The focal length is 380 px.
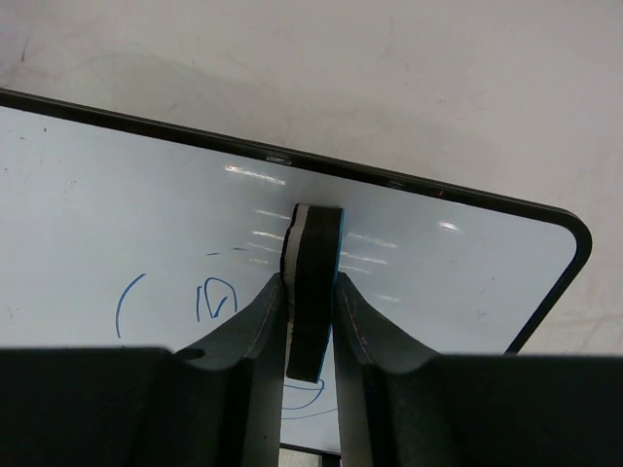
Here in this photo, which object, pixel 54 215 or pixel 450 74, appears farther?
pixel 450 74

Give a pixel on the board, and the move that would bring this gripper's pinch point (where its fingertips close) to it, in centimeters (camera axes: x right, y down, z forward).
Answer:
[458,282], offset (6.4, 0.1, 1.4)

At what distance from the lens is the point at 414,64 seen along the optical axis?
0.308 m

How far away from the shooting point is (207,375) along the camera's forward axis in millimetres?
43

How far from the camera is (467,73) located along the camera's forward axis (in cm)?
30.9

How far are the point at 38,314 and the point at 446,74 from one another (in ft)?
1.109

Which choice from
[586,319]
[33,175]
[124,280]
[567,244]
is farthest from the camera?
[586,319]

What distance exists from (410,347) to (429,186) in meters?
0.085

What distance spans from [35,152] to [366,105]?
22.7 centimetres

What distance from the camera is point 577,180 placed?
0.307 m

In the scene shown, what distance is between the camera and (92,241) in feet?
0.610

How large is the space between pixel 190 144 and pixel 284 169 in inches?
1.52

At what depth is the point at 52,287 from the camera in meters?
0.210

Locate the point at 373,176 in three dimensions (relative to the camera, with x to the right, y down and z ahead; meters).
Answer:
(0.024, -0.024, 0.148)

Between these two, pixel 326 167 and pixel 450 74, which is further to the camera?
pixel 450 74

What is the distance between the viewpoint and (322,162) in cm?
14.9

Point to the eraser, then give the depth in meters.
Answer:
[313,282], 0.129 meters

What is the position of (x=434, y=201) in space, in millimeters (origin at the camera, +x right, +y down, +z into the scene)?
(47, -14, 146)

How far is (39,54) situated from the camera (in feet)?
0.982
